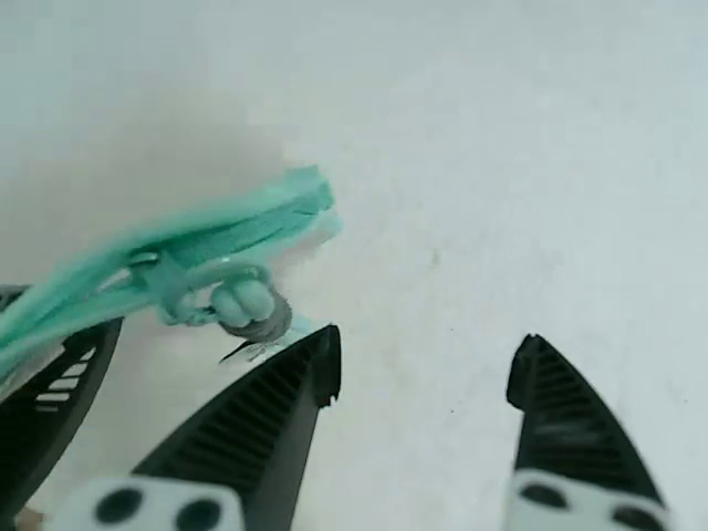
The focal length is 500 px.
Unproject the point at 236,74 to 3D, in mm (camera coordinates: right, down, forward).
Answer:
(-95, -141, 367)

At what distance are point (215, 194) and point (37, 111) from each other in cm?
14.0

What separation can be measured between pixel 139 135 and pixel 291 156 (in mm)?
106

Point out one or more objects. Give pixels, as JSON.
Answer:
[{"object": "bead", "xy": [262, 316]}]

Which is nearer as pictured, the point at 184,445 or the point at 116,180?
the point at 184,445

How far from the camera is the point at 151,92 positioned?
0.359 m

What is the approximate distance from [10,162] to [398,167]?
0.867ft

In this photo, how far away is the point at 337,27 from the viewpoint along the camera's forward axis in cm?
37.5

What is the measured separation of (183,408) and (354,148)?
205 millimetres

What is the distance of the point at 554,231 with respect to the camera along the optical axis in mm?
329

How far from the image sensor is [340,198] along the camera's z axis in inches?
13.49

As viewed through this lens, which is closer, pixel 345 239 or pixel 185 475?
pixel 185 475

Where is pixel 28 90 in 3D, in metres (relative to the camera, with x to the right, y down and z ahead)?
(-0.239, -0.125, 0.353)

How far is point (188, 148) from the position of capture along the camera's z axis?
35.1 cm

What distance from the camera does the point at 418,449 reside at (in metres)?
0.310

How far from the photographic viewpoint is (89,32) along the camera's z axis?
1.196ft

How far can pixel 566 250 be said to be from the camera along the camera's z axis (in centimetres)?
32.8
